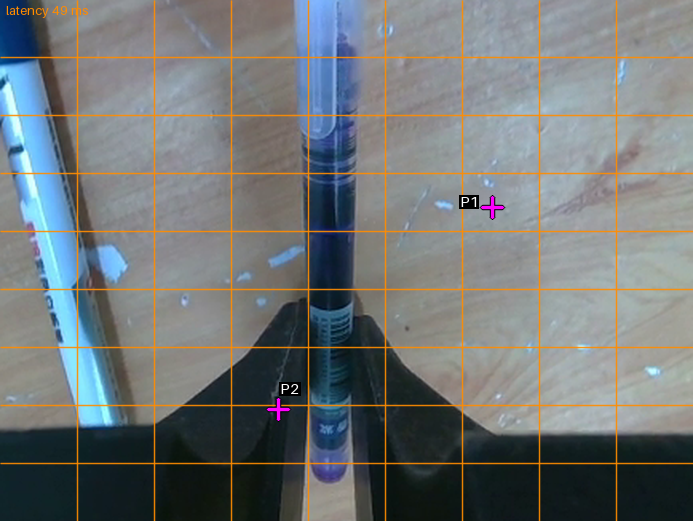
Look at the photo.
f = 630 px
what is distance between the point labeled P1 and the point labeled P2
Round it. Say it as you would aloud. Eight centimetres.
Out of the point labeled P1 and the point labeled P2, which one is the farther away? The point labeled P1.
